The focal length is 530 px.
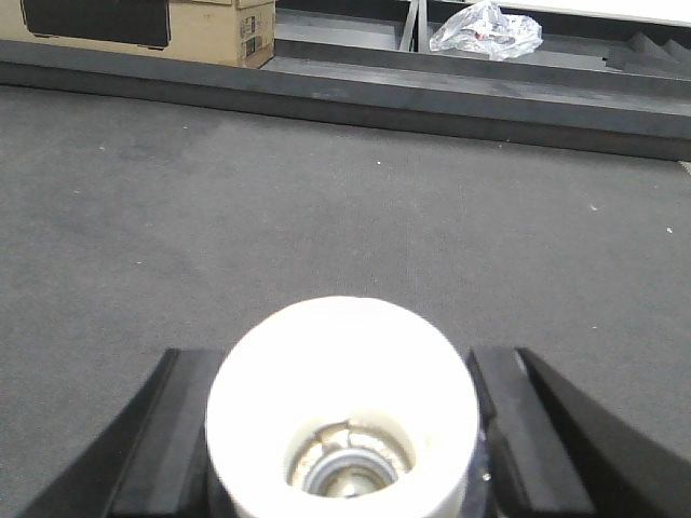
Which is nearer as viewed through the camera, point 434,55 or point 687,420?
point 687,420

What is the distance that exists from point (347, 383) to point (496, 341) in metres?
0.465

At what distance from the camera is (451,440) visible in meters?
0.090

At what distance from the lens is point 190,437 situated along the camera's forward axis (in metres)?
0.103

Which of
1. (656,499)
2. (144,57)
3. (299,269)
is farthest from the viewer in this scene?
(144,57)

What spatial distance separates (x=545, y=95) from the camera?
39.58 inches

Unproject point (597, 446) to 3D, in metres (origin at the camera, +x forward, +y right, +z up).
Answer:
(0.085, 0.040, -0.032)

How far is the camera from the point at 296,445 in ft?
0.331

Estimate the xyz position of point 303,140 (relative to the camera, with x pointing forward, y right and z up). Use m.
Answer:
(0.857, -0.065, 0.162)

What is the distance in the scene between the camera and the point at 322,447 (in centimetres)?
10.3

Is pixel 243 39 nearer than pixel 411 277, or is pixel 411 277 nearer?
pixel 411 277

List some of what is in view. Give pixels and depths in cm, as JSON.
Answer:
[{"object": "white-ended valve", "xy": [325, 345], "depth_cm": 11.2}, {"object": "crumpled plastic bag", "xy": [486, 28], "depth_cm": 146.7}]

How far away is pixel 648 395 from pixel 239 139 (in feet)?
2.103

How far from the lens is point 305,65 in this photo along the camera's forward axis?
41.53 inches

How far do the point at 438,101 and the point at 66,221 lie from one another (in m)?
0.572

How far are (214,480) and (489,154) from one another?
0.835 meters

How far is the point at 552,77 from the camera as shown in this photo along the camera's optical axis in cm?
105.7

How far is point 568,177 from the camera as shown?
2.700 ft
